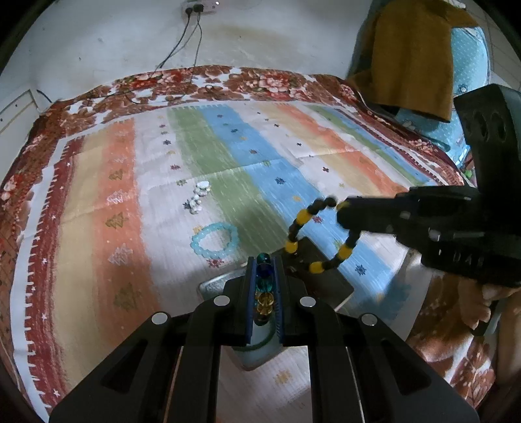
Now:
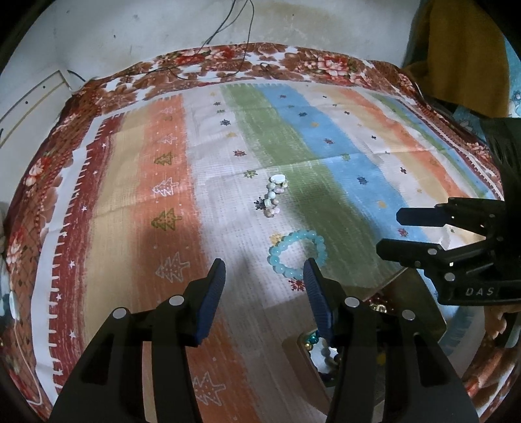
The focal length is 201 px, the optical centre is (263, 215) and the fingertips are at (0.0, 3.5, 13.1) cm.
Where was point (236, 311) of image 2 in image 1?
[165, 284]
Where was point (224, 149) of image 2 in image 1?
[164, 164]
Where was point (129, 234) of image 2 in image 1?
[89, 234]
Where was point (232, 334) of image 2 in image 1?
[162, 300]
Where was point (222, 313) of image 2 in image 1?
[155, 286]
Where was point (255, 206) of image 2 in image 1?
[183, 207]
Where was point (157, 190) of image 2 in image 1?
[110, 199]
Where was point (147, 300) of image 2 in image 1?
[102, 282]
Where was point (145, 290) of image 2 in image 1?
[101, 275]
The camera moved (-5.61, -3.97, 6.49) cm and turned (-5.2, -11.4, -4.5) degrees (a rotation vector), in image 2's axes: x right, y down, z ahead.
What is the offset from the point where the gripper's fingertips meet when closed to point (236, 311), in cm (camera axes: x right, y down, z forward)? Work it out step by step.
Match in image 1: (165, 284)
Lens distortion: noticeable, but triangulation still works here
Corrected for the turn = (165, 284) rotated by (5.2, 11.4, 4.5) degrees = (209, 254)
Disparity in y = 254 - 311 = -57 px
Pixels from centre = 254 - 215 = 39 px
Depth = (focal length * move down - pixels from centre * move ahead) / disparity = (201 * (-3.97) - 39 * 6.49) / (-57) = (-797.97 - 253.11) / (-57) = -1051.08 / (-57) = 18.4 cm
Right of the camera: about -2.8 cm
Down from the camera: about 9.8 cm
From the fingertips = (right, down, depth) - fingertips = (-2.8, 9.8, 18.4) - (0.0, 3.5, 13.1) = (-2.8, 6.3, 5.3) cm
Between the fingers? no
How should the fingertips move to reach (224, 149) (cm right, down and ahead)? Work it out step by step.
Match in image 1: (164, 164)
Lens distortion: too large to triangulate
Estimated depth: about 34.1 cm
Right of the camera: about -7.0 cm
Down from the camera: about -11.8 cm
From the fingertips = (right, down, depth) - fingertips = (-7.0, -11.8, 34.1) - (0.0, 3.5, 13.1) = (-7.0, -15.3, 21.0) cm
Between the fingers? no
